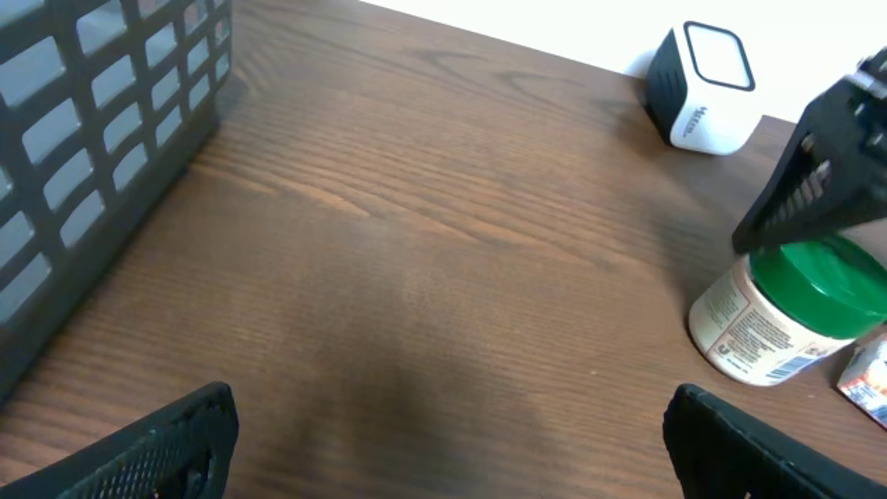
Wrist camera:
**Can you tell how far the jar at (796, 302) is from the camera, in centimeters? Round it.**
23 cm

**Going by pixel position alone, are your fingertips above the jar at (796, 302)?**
no

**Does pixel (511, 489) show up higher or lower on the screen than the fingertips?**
lower

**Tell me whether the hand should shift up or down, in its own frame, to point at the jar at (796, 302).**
down

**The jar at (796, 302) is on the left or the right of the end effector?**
right

